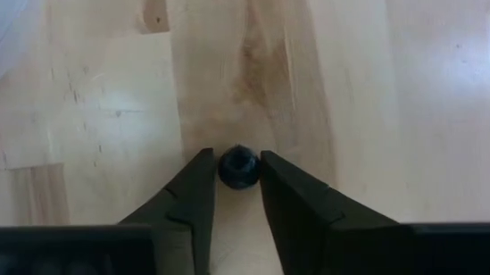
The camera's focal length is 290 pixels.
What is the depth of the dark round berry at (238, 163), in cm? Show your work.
Real span ≈ 1.6 cm
Endpoints: (238, 145), (238, 189)
Apparent span = 189 − 145 = 44 px
Distance = focal length × real span / apparent span = 290 × 1.6 / 44 = 10.5 cm
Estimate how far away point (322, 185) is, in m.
0.078
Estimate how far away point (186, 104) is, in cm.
11.0
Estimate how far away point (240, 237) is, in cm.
11.3
